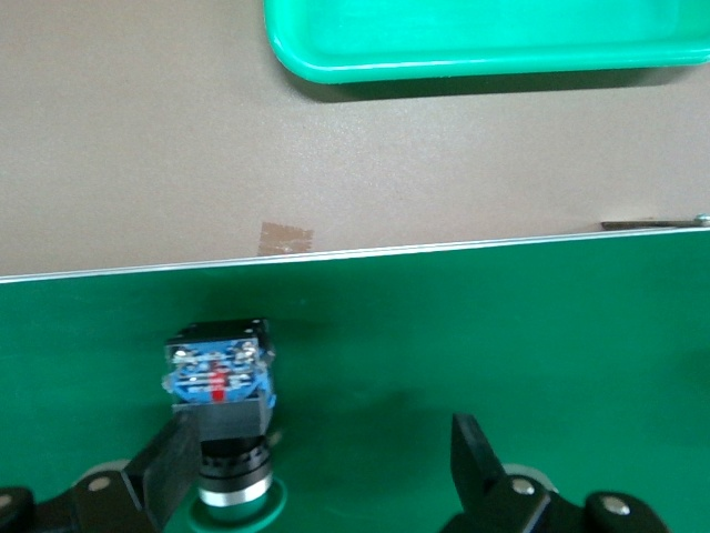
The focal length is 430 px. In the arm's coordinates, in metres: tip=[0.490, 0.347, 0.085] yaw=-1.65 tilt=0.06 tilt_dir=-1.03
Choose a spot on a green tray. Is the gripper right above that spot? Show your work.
Green tray: pixel (334, 41)
Spot straight below the gripper: (329, 402)
Gap right in the image ≈ 0.006 m
Gap up in the image ≈ 0.178 m
Image right, in the arm's axes = (cos(yaw), sin(yaw)) = (cos(-1.65), sin(-1.65)) = (-0.079, -0.997)
Image up, in the arm's axes = (-sin(yaw), cos(yaw)) = (0.997, -0.079)
Move = gap right · image right + gap up · image up = 0.006 · (-0.079, -0.997) + 0.178 · (0.997, -0.079) = (0.177, -0.020) m
New position = tip + move = (0.490, 0.347) + (0.177, -0.020) = (0.667, 0.327) m
Distance to move = √(0.177² + (-0.020)²) = 0.178 m
Lined up (within 0.02 m)? 0.178 ≥ 0.02, so no
